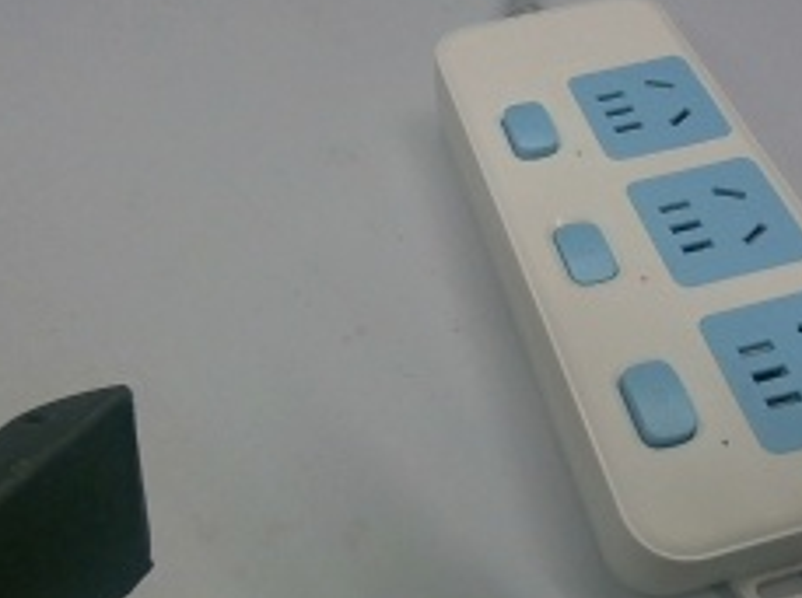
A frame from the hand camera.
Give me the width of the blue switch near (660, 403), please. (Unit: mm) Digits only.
12
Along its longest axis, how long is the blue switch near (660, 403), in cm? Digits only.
1.8
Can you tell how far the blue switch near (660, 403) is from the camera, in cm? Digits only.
15.3
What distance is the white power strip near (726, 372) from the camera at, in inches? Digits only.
6.2
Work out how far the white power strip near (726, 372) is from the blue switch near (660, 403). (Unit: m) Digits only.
0.017
